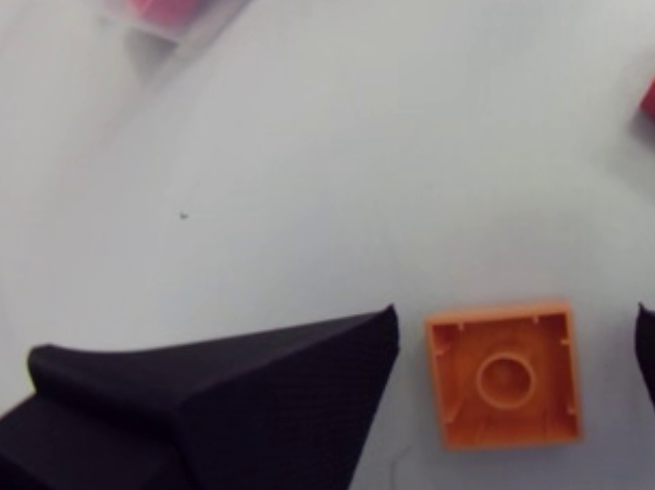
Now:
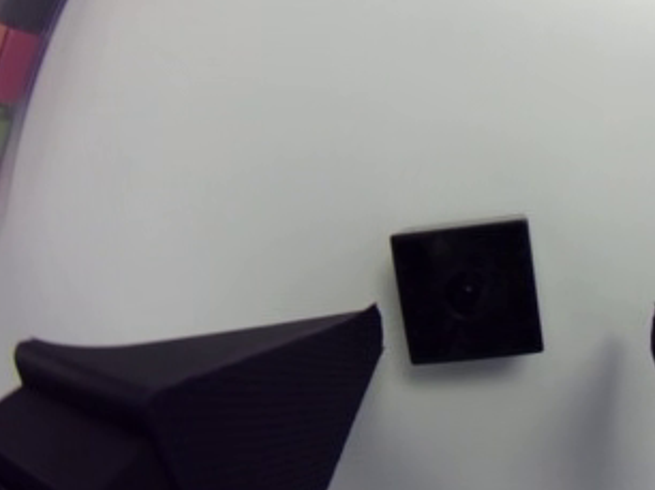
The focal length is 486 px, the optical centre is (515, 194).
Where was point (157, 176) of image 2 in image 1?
[563, 78]
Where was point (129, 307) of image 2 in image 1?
[437, 222]
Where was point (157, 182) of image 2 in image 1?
[561, 85]
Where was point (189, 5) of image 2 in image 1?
out of view
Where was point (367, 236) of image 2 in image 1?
out of view
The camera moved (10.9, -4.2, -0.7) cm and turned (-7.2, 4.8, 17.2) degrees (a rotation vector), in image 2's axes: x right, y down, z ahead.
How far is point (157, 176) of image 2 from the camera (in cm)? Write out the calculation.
Same point in image 1: (563, 78)
Lens distortion: too large to triangulate
Depth ≈ 12.9 cm
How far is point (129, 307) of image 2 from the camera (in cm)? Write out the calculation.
Same point in image 1: (437, 222)
Lens distortion: too large to triangulate
Depth ≈ 13.1 cm
